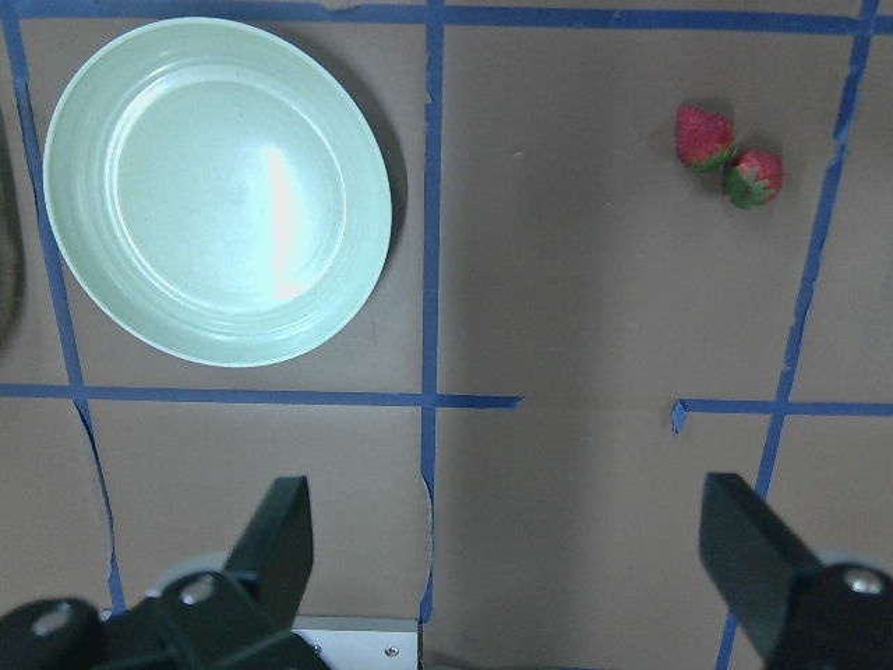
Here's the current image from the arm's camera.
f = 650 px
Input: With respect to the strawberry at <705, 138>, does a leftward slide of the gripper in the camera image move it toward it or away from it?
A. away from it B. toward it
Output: A
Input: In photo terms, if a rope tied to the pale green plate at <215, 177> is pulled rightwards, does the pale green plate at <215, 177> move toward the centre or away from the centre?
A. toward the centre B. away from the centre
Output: A
